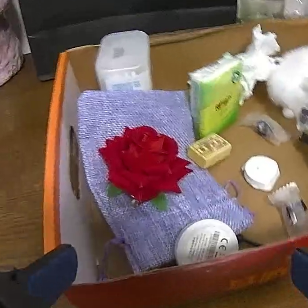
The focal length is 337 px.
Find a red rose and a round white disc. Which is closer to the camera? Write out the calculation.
Red rose: at (143, 162), depth ≈ 21.9 cm
Round white disc: at (207, 241), depth ≈ 19.8 cm
Comparison: 19.8 < 21.9
Closer to the camera: round white disc
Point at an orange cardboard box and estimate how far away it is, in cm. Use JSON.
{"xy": [51, 153], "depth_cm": 19.3}
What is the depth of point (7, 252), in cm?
22.9
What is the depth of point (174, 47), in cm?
31.3
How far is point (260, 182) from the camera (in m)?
0.252
